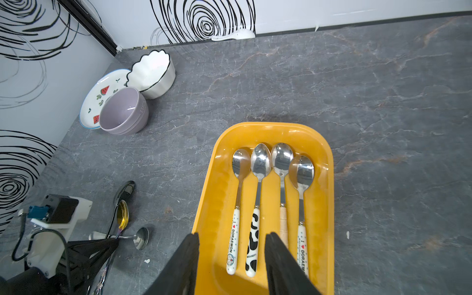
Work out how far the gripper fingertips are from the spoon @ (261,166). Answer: Something like 7.3 in.
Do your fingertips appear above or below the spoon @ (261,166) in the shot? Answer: The fingertips appear below the spoon @ (261,166) in the shot.
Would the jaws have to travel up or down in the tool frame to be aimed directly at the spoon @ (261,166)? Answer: Move the gripper down.
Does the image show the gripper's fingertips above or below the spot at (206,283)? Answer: In the image, the gripper's fingertips are above the spot at (206,283).
